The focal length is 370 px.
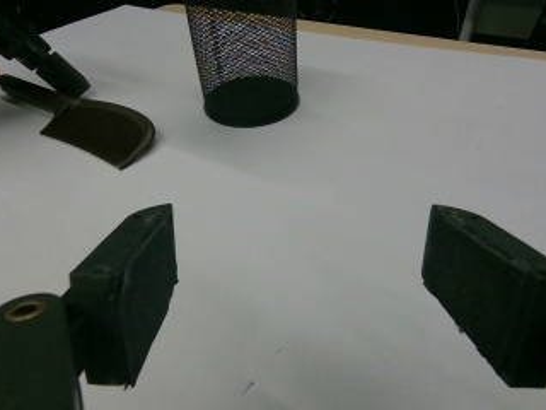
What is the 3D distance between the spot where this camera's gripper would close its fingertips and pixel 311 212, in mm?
112

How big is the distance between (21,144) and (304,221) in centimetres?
24.7

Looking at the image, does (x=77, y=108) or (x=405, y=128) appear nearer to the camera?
(x=405, y=128)

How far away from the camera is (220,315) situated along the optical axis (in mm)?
176

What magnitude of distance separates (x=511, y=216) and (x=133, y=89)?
13.15 inches

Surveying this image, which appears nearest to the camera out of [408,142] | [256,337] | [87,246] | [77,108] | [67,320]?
[67,320]

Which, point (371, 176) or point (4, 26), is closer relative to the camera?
point (371, 176)

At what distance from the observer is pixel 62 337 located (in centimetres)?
5.6

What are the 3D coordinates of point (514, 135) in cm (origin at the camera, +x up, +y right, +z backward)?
(5.0, 17.4, -26.8)

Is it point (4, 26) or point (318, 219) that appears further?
point (4, 26)

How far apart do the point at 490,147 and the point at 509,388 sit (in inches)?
6.67

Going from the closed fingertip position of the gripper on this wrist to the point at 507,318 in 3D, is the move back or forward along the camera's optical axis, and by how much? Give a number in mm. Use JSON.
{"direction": "back", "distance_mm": 42}

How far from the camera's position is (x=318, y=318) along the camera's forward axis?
0.17 metres

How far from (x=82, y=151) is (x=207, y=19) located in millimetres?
140

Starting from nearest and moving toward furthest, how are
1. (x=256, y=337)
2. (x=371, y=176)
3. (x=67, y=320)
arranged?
1. (x=67, y=320)
2. (x=256, y=337)
3. (x=371, y=176)

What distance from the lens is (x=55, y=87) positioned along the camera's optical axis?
0.34 meters

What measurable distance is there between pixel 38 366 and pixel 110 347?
0.056ft

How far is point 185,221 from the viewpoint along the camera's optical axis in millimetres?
225

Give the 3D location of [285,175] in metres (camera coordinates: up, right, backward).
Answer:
(0.020, 0.009, -0.251)

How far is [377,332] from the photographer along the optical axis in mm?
166

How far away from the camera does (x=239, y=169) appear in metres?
0.26

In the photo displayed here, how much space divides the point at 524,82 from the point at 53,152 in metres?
0.40

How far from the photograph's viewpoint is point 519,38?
1.41 metres

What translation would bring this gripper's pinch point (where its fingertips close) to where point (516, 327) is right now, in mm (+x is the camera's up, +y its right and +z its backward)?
(-16, 38, 44)

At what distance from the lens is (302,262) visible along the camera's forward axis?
0.20 meters

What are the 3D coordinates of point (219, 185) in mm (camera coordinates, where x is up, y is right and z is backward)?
(13, -36, -247)

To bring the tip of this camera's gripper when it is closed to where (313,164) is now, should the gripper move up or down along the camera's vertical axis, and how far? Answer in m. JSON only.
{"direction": "up", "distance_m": 0.034}
